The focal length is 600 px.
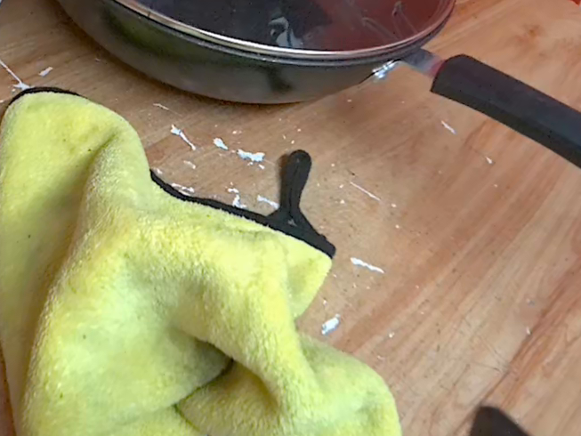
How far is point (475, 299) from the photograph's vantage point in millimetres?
379

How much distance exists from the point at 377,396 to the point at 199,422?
6.9 cm

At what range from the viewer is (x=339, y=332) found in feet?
1.09

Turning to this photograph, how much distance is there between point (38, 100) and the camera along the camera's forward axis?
0.31m

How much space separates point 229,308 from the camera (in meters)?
0.21

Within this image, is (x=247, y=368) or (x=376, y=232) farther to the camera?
(x=376, y=232)

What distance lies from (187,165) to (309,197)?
7.6 cm

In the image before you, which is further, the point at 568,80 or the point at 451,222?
the point at 568,80

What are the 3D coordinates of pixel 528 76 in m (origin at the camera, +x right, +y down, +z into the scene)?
(0.190, -0.114, 0.537)

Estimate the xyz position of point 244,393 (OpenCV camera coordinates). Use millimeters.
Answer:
(-19, 58, 233)

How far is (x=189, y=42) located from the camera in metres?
0.29

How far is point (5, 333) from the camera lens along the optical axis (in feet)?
0.81

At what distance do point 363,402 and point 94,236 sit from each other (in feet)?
0.38

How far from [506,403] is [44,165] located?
258mm

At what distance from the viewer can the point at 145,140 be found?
353 mm

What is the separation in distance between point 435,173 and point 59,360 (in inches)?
11.36

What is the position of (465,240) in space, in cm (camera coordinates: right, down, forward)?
(10.1, 0.8, 40.3)

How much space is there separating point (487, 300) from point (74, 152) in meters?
0.24

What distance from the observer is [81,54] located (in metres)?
0.37

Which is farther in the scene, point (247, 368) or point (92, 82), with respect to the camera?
point (92, 82)

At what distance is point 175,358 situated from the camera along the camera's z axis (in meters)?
0.24

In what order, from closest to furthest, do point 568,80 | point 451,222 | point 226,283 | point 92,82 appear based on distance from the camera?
point 226,283
point 92,82
point 451,222
point 568,80

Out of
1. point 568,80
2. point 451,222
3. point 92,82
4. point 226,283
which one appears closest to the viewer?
point 226,283
